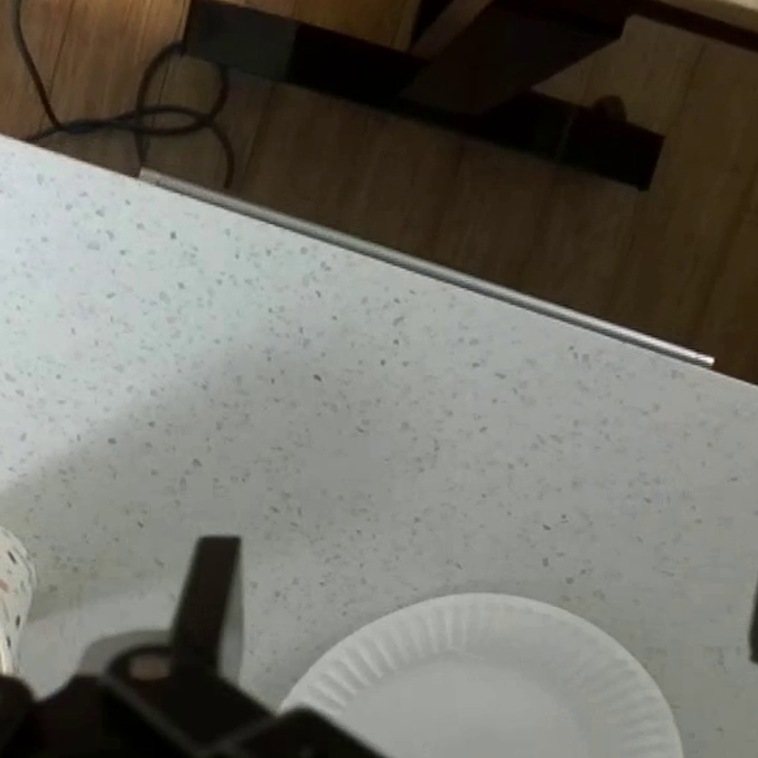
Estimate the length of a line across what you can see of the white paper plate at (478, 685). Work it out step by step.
Physical span ~ 18.4 cm
Opposite edges: (284, 703), (653, 683)
Apparent span = sqrt((653 - 284)**2 + (703 - 683)**2) = 370 px
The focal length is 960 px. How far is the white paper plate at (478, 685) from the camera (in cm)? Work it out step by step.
Distance = focal length * physical span / apparent span = 960 * 18.4 / 370 = 47.7 cm
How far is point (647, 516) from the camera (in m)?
0.47
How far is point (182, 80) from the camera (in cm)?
124.2
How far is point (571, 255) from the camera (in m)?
1.34
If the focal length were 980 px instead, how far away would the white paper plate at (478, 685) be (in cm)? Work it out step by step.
Distance = focal length * physical span / apparent span = 980 * 18.4 / 370 = 48.7 cm
